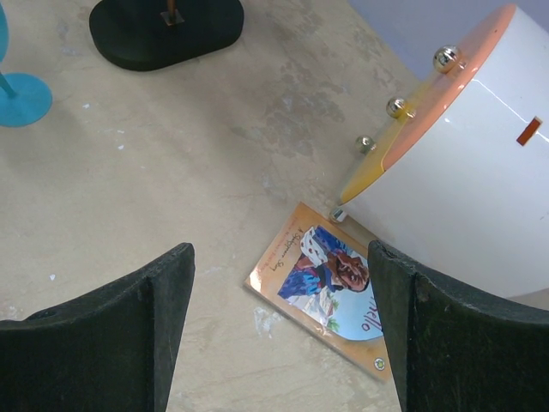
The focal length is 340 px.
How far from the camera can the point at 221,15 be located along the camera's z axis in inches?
19.46

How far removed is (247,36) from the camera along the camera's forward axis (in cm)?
51.8

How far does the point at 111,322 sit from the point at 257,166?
378mm

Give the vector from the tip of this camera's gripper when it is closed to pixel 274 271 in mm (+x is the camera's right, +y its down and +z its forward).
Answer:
(-6, 56, 245)

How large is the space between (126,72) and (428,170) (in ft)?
1.32

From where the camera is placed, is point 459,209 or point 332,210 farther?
point 332,210

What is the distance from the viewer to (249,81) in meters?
0.49

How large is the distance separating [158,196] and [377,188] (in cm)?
25.5

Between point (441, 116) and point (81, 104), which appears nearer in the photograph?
point (441, 116)

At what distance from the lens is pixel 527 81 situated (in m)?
0.24

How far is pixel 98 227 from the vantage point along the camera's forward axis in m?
0.37

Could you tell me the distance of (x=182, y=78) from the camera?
46.4cm

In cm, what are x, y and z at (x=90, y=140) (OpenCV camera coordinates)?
(-23.0, -8.5, 40.5)

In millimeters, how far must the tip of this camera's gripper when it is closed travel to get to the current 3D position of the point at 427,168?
165

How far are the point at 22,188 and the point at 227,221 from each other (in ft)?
0.75

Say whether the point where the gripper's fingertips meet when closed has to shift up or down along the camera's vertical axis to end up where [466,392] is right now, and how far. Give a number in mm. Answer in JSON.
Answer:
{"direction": "down", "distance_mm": 24}

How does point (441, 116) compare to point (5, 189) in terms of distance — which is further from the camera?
point (5, 189)

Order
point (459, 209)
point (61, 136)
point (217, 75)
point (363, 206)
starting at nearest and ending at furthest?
point (459, 209), point (363, 206), point (61, 136), point (217, 75)

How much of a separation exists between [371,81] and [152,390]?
1.818 feet

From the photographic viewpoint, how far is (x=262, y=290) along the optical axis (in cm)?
38.4

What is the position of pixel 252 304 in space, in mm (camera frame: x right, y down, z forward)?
(-32, 107, 386)

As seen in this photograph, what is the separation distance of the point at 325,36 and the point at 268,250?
38.2cm

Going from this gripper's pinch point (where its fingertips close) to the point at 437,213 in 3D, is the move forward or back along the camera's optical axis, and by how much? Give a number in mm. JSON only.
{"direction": "forward", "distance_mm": 129}

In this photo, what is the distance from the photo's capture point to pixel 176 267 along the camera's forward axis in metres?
0.13

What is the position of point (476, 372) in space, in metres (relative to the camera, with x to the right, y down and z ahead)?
(0.039, 0.032, 0.066)

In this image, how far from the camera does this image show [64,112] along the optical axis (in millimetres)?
408

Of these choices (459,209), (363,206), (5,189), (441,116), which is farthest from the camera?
(5,189)
